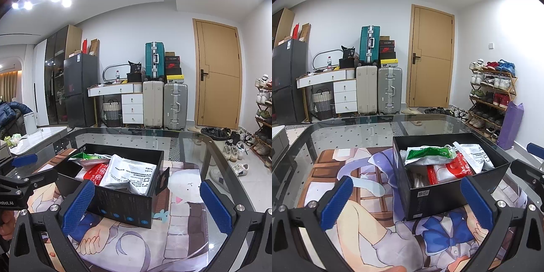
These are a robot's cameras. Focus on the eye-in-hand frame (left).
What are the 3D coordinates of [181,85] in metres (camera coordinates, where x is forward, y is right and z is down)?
(1.618, 0.619, -0.720)

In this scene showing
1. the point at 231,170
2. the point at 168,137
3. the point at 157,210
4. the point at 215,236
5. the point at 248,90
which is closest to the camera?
the point at 215,236

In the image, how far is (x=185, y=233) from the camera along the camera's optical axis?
0.137 m

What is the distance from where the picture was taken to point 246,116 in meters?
1.675

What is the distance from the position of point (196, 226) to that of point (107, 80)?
2.526 metres

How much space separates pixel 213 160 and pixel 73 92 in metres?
2.436

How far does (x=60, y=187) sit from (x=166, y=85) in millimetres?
1809

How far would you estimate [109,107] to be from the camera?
2116mm

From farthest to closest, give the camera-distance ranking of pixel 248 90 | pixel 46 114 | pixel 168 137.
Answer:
pixel 46 114
pixel 248 90
pixel 168 137

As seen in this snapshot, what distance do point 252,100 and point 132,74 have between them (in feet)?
6.747

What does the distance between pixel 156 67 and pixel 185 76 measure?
0.641 meters

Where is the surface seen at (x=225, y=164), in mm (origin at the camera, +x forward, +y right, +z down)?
(308, 265, 82)

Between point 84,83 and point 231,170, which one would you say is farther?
point 84,83

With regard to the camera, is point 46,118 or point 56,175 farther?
point 46,118

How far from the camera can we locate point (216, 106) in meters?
1.982

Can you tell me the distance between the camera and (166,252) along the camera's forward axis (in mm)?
112

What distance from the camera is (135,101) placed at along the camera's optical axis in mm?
1931

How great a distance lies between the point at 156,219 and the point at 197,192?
101 mm

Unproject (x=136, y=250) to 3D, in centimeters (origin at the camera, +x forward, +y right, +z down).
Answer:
(11.9, -0.4, 15.0)

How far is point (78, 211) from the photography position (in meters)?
0.071

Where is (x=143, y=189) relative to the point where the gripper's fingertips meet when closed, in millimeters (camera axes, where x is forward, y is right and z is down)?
(40, -3, 28)

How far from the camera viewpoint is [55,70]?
2.127 meters

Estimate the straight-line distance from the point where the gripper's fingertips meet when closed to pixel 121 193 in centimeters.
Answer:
3.9

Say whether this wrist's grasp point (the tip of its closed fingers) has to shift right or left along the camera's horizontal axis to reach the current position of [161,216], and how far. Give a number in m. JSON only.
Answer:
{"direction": "right", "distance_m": 0.027}

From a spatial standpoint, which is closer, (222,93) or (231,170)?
(231,170)

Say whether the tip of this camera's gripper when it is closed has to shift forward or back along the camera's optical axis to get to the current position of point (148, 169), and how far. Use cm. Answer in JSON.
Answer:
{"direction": "forward", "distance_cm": 7.0}

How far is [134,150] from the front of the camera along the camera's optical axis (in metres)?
0.247
